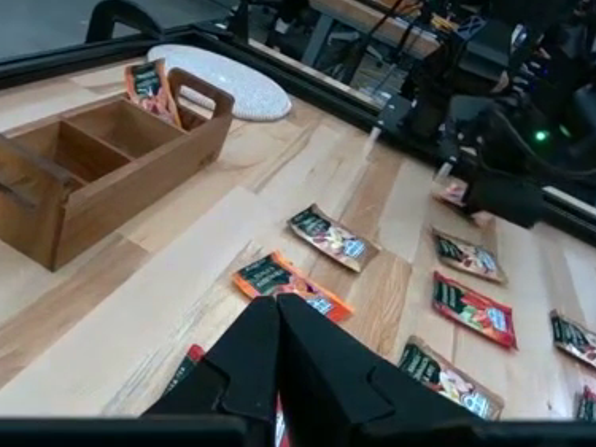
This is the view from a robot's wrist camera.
the wooden box at column 61, row 177 lateral side vs the fingertips: left
end effector approach distance the wooden box at column 61, row 177 (cm): 17.6
